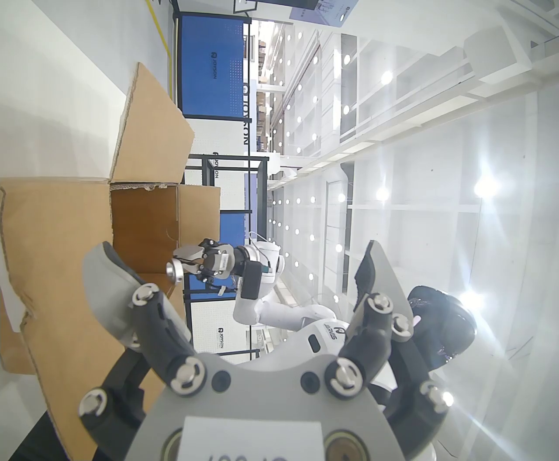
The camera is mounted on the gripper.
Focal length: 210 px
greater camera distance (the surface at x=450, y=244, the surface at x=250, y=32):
The surface at x=450, y=244
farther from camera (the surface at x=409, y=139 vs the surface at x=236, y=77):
The surface at x=409, y=139
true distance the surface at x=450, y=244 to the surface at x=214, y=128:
4.4 m
